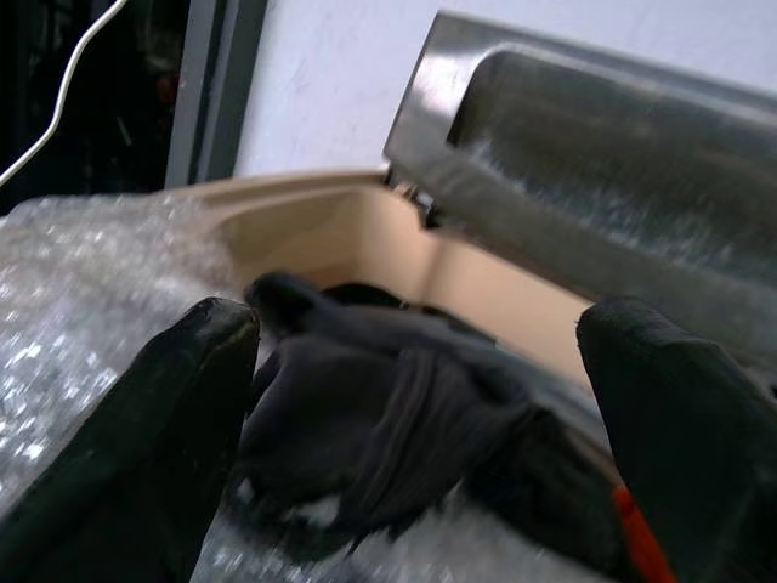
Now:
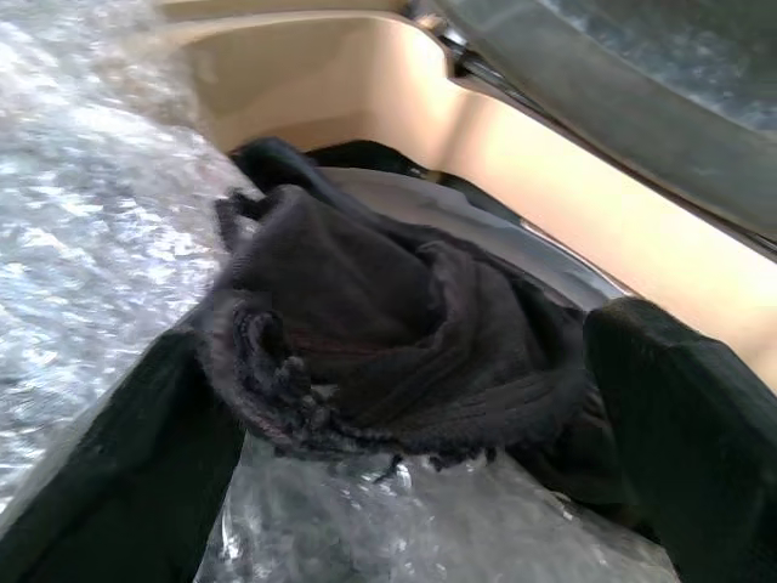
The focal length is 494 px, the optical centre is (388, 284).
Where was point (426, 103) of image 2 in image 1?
[406, 250]
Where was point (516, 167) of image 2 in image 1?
[485, 296]
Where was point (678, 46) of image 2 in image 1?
[594, 200]
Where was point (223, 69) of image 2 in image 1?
[246, 236]
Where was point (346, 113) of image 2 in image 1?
[341, 262]
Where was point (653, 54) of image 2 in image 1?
[577, 205]
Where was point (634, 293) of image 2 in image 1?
hidden
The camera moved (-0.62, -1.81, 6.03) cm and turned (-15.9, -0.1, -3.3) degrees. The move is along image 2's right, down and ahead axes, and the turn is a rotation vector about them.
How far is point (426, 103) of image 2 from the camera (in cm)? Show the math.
In image 1: (406, 250)
Lens distortion: small
Corrected for the turn = (406, 250) rotated by (15.9, 0.1, 3.3) degrees = (414, 107)
Disparity in x = 414 - 426 = -12 px
Pixels from centre = 414 - 388 = 26 px
Depth = (focal length * move right - pixels from centre * move ahead) / disparity = (494 * (-0.62) - 26 * 6.03) / (-12) = (-306.28 - 156.78) / (-12) = -463.06 / (-12) = 38.6 cm
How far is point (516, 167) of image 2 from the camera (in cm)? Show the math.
In image 1: (485, 296)
Lens distortion: small
Corrected for the turn = (485, 296) rotated by (15.9, 0.1, 3.3) degrees = (492, 162)
Disparity in x = 492 - 516 = -24 px
Pixels from centre = 492 - 388 = 104 px
Depth = (focal length * move right - pixels from centre * move ahead) / disparity = (494 * (-0.62) - 104 * 6.03) / (-24) = (-306.28 - 627.12) / (-24) = -933.4 / (-24) = 38.9 cm
